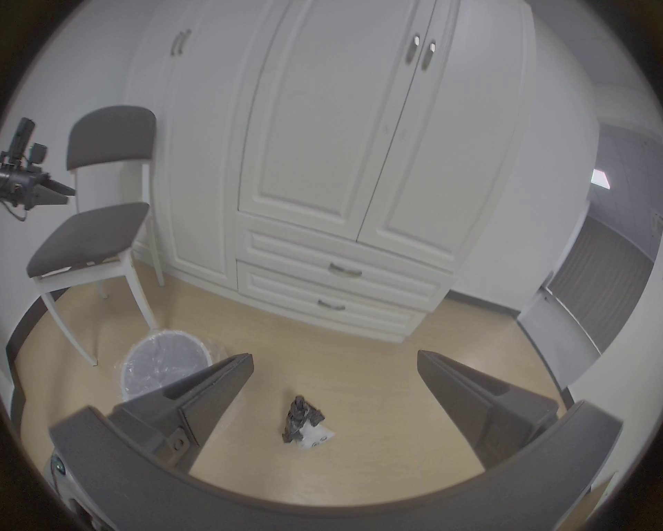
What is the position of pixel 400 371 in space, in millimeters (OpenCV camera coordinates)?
(303, 458, 688)

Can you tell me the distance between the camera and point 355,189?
1.565ft

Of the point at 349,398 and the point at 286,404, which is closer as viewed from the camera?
the point at 286,404

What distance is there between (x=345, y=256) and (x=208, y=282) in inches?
25.30

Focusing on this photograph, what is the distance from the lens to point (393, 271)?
580 millimetres

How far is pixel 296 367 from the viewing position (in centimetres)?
60.3

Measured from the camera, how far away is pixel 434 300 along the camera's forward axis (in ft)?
2.06

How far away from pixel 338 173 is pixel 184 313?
81.3 centimetres

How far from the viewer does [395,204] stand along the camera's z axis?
0.48 m

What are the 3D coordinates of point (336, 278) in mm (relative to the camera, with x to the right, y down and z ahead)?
(19, 42, 613)

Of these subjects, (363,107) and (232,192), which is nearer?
(363,107)

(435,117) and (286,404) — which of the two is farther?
(286,404)

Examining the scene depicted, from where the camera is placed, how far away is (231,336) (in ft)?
2.05

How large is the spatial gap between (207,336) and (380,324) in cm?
71.0

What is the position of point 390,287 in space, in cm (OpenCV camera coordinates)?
(20.9, 7.4, 61.3)

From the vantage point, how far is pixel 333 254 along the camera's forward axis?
0.57m

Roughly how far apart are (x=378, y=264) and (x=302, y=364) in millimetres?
460

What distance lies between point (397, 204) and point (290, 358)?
650 mm

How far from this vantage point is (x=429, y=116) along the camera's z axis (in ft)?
1.14

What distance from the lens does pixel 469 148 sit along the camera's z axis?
369 mm

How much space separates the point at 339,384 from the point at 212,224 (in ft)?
2.45

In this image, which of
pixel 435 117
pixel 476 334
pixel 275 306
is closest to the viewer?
pixel 435 117

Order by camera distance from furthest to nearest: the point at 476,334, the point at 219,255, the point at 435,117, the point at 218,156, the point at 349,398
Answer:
1. the point at 476,334
2. the point at 219,255
3. the point at 349,398
4. the point at 218,156
5. the point at 435,117
